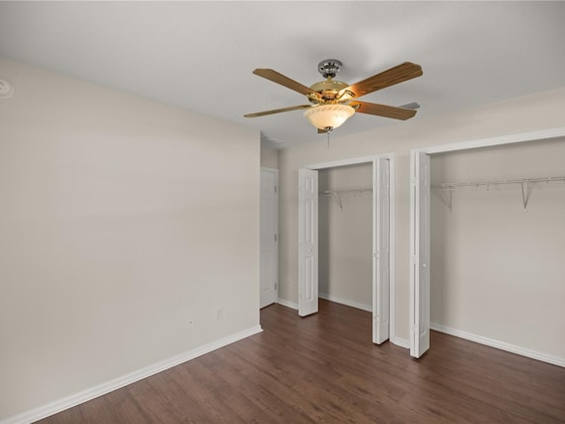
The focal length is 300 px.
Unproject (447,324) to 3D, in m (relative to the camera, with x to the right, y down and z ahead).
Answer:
(1.98, 1.36, 3.62)

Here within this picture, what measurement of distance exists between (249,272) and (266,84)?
222cm

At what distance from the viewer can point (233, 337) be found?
11.4 ft

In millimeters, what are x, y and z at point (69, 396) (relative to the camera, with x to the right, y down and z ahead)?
(-1645, 1424, 2344)

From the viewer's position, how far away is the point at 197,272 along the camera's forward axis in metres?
3.19

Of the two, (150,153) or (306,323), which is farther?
(306,323)

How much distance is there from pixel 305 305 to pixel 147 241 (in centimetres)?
240

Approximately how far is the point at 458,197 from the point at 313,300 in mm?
2336

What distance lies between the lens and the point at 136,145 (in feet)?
8.99

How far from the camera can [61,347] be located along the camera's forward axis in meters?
2.32

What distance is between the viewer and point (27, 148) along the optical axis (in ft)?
7.14

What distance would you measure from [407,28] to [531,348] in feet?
10.9

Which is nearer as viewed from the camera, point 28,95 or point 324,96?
point 324,96

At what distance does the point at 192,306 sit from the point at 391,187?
2562 millimetres

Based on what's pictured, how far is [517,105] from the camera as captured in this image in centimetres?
273

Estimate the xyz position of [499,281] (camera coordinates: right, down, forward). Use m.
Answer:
(2.33, 0.74, 3.23)

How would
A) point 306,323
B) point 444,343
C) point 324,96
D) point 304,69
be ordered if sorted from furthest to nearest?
1. point 306,323
2. point 444,343
3. point 304,69
4. point 324,96

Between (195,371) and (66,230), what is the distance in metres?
1.69

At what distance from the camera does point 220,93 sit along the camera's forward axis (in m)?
2.62

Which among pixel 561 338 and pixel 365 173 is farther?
pixel 365 173

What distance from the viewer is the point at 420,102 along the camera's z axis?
9.25ft

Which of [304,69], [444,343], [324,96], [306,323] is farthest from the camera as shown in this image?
[306,323]

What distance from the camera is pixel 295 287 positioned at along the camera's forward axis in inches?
187
